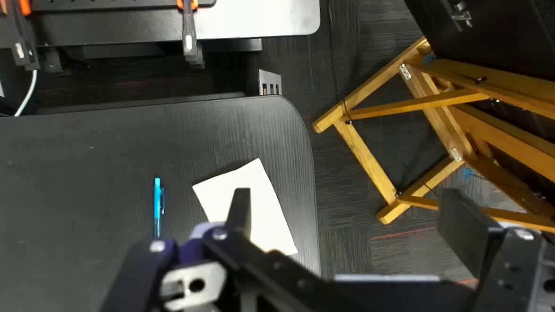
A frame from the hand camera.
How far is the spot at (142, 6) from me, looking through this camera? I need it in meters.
0.477 meters
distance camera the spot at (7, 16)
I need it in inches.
17.6 inches
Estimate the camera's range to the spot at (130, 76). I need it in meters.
1.362 meters
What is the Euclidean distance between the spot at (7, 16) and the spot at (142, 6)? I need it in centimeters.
16.5 centimeters
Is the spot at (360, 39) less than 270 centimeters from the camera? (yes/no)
yes
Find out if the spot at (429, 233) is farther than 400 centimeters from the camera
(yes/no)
no
